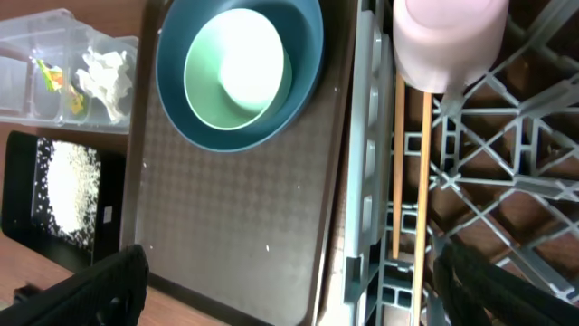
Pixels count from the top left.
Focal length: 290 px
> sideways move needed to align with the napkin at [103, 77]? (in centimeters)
Left by 25.8 centimeters
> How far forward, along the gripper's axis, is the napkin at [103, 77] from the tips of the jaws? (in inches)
Approx. 13.6 inches
